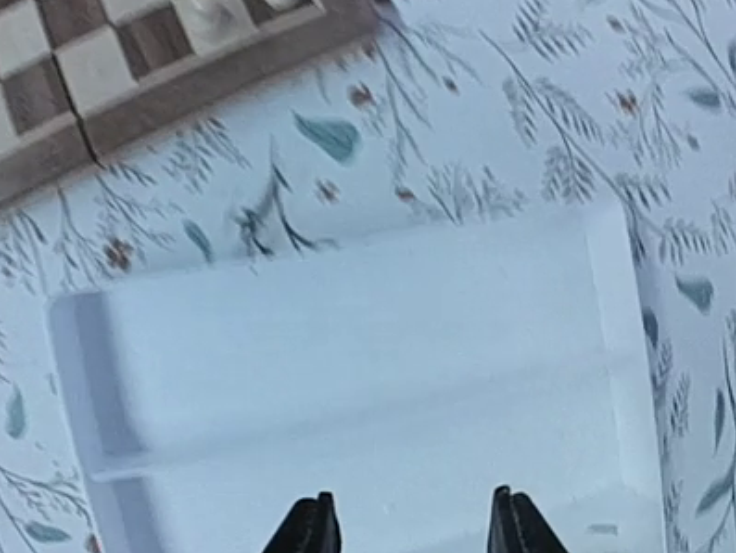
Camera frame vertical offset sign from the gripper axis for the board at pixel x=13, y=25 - up
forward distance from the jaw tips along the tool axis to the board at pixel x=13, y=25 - 19.3 cm
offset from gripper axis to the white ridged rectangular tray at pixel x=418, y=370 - 0.7 cm to the right / 11.2 cm down
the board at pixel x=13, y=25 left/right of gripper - left
